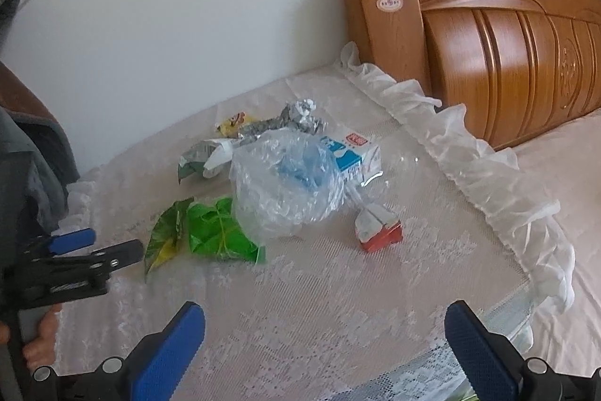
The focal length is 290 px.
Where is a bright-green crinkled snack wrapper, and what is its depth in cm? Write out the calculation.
Pixel: (215, 234)
Opposite edges: (224, 259), (227, 197)
Apparent size = sqrt((227 - 224)^2 + (259 - 197)^2) = 62 px
True size: about 6.6 cm
Depth = focal length * true size / apparent size = 290 * 6.6 / 62 = 30.9 cm
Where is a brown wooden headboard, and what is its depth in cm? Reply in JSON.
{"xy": [514, 42], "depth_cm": 52.7}
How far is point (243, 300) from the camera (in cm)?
27.0
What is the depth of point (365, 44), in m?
0.500
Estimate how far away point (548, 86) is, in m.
0.630
